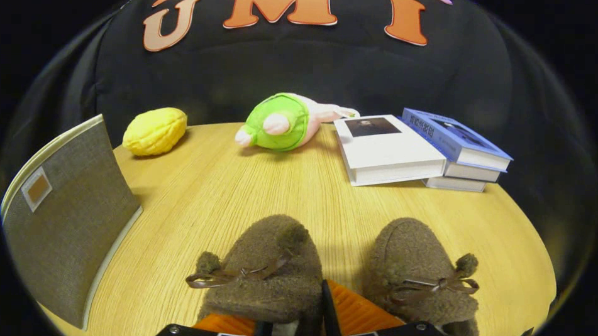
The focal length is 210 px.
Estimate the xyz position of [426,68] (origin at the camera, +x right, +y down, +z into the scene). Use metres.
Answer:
(0.428, -0.416, 0.526)

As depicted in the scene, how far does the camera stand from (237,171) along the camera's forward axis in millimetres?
352

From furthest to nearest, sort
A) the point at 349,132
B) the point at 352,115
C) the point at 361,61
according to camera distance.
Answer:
the point at 361,61
the point at 349,132
the point at 352,115

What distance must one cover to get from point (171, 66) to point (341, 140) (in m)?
0.706

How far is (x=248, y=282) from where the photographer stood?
9.3cm

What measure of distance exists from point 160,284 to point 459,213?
1.384 feet

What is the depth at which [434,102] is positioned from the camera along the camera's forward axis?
590mm

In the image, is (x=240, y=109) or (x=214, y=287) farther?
(x=240, y=109)

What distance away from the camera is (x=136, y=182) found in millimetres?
321

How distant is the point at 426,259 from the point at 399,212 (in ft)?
0.509

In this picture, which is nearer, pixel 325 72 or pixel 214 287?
pixel 214 287

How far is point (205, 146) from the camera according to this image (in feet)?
1.567

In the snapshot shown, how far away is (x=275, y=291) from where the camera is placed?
0.290 feet

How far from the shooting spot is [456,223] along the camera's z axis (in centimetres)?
22.9

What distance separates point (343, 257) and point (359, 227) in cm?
5.6

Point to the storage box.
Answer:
[66,215]

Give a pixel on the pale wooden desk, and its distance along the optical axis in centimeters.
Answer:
(243, 189), 29.9 centimeters

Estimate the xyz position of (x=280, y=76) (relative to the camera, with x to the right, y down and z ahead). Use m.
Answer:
(-0.057, -0.343, 0.604)

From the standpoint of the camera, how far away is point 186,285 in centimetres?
14.4
